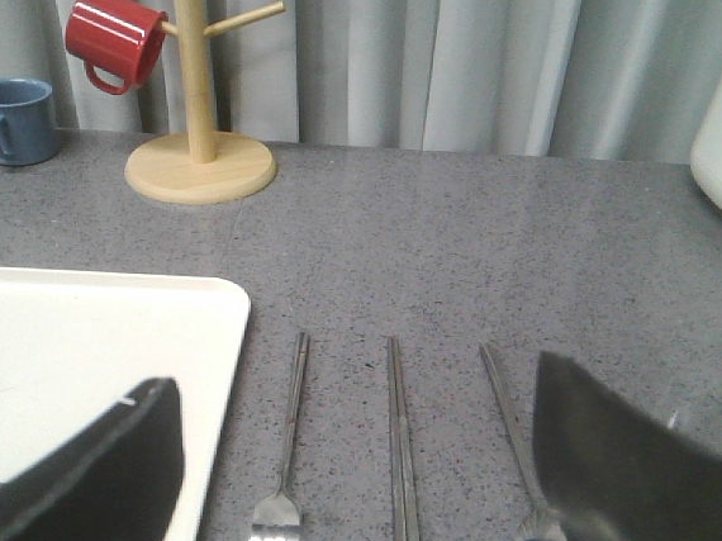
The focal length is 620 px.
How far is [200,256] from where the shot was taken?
516 mm

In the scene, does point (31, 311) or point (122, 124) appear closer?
point (31, 311)

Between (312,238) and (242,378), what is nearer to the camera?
(242,378)

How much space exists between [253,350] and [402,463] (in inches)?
5.16

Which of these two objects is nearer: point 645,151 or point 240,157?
point 240,157

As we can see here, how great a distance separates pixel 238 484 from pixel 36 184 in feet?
1.32

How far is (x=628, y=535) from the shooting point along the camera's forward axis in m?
0.09

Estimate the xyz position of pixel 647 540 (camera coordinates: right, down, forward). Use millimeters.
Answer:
(36, 34, 80)

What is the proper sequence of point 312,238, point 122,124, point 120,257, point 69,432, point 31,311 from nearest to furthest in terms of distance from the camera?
point 69,432 < point 31,311 < point 120,257 < point 312,238 < point 122,124

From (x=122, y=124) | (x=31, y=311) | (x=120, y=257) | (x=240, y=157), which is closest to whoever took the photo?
(x=31, y=311)

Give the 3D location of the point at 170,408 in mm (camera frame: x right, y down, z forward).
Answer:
(-33, 24, 108)

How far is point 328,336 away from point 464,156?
0.34 m

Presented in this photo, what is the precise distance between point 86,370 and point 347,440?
175 mm

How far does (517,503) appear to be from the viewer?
349 mm

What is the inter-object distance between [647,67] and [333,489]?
0.56 meters

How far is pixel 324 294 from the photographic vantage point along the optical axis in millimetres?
487

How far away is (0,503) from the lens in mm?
75

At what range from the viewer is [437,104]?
685 millimetres

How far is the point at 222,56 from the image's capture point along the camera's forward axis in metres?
0.66

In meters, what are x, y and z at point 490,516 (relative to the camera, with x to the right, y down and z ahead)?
(0.069, 0.131, 0.341)

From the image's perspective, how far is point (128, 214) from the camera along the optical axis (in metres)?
0.56

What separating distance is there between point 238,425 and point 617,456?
1.042ft

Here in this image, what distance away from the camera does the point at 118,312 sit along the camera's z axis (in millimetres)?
451
